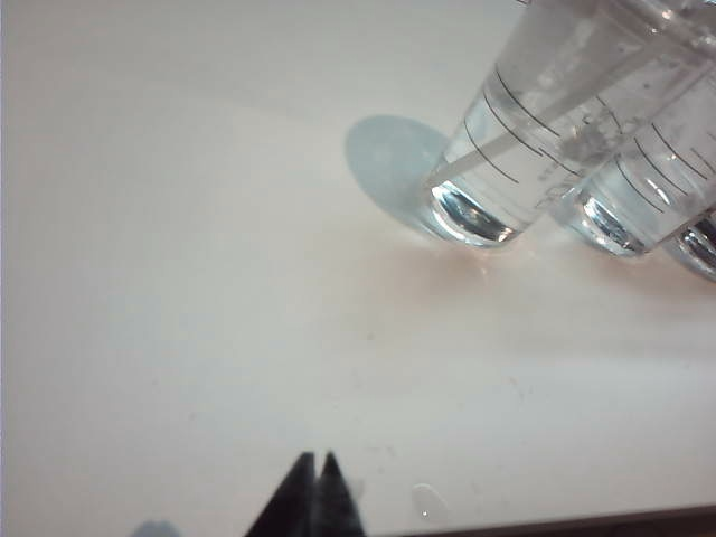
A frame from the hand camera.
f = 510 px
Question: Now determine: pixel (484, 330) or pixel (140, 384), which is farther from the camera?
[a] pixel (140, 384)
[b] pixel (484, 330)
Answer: b

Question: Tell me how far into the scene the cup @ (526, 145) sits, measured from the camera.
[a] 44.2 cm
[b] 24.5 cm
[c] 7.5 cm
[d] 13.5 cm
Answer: b

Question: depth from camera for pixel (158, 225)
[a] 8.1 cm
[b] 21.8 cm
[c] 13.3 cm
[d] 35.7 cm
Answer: b

